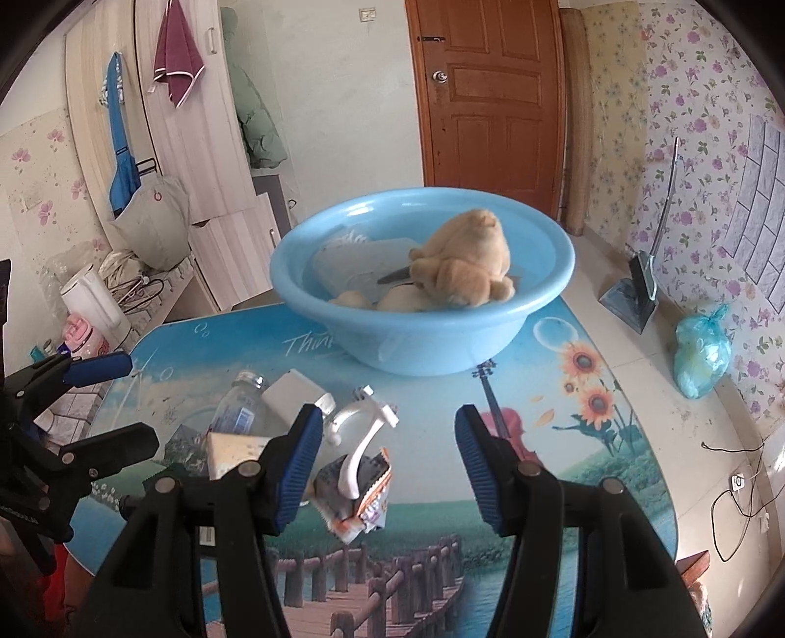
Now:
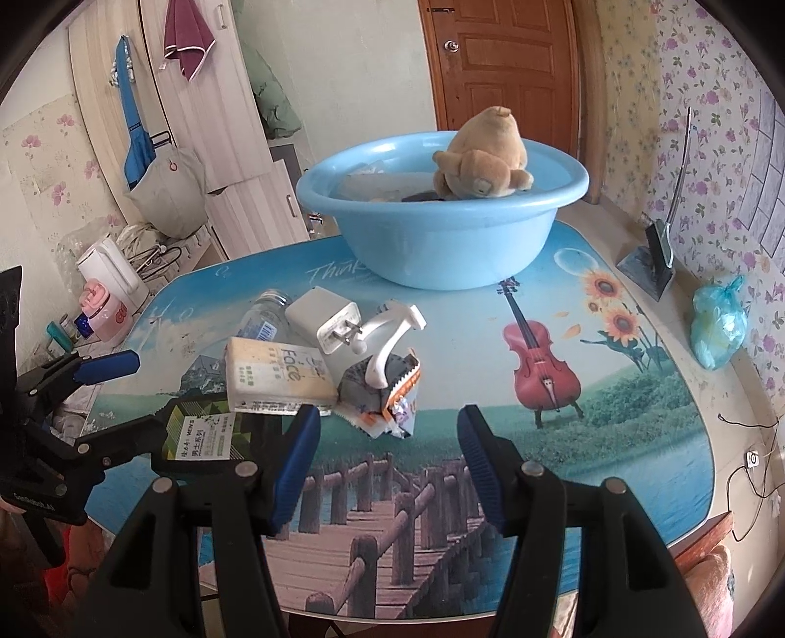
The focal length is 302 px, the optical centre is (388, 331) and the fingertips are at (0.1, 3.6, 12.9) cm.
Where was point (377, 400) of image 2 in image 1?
[349, 506]
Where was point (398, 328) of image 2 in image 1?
[371, 427]
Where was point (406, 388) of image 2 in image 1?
[377, 492]
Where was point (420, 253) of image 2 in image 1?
[394, 350]
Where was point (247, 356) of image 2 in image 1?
[226, 457]
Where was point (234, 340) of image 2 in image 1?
[214, 437]
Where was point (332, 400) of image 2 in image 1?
[309, 494]
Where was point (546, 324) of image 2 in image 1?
[520, 411]
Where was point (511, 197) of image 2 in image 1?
[489, 305]
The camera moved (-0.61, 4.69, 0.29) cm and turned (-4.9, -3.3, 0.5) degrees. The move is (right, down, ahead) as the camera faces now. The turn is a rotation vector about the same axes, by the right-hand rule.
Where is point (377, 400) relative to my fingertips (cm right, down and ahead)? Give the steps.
In image 1: (349, 506)
Lens distortion: too large to triangulate
Depth by eye ≈ 14.4 cm
Right of the camera = (x - centre x) * depth / focal length = (377 - 388) * 14.4 / 302 = -0.5 cm
Down from the camera = (y - centre y) * depth / focal length = (400 - 331) * 14.4 / 302 = 3.3 cm
From the fingertips = (right, down, depth) - fingertips = (-0.5, 3.3, 14.4) - (0.1, 3.6, 12.9) = (-0.6, -0.3, 1.5) cm
Between the fingers? no
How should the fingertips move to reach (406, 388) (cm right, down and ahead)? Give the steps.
In image 1: (377, 492)
Lens distortion: too large to triangulate
Depth by eye ≈ 15.6 cm
Right of the camera = (x - centre x) * depth / focal length = (406 - 388) * 15.6 / 302 = 0.9 cm
Down from the camera = (y - centre y) * depth / focal length = (388 - 331) * 15.6 / 302 = 2.9 cm
From the fingertips = (right, down, depth) - fingertips = (0.9, 2.9, 15.6) - (0.1, 3.6, 12.9) = (0.8, -0.7, 2.7) cm
Between the fingers? no
